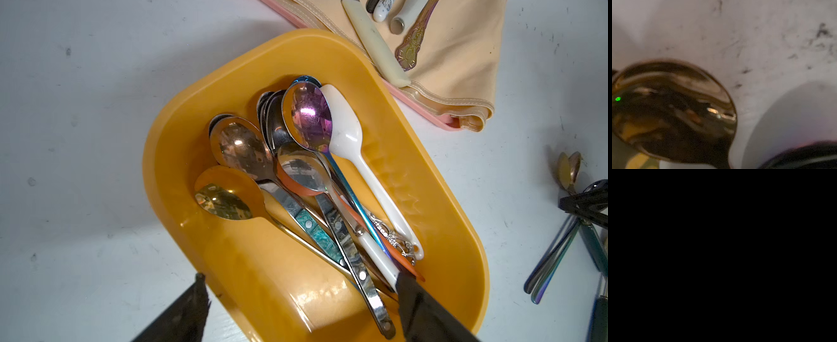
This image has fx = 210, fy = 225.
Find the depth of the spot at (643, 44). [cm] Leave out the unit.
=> 6.8
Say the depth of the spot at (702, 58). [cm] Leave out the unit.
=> 7.4
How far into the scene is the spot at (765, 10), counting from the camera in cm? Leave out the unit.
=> 7.3
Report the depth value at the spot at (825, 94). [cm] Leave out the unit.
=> 8.9
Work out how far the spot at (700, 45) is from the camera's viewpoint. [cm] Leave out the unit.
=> 7.2
